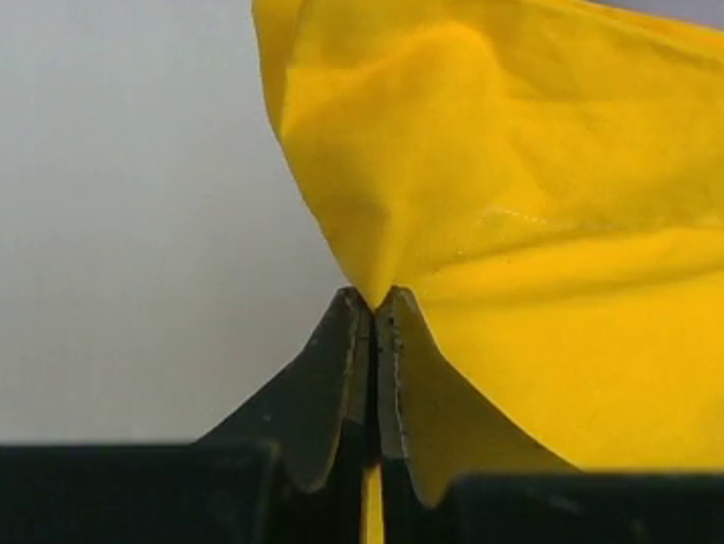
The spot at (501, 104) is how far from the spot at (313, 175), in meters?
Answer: 0.052
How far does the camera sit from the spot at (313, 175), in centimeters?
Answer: 14.0
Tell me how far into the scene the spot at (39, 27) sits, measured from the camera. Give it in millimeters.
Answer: 602
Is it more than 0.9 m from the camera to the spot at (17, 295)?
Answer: Nope.
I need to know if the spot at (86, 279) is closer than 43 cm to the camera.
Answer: Nope.
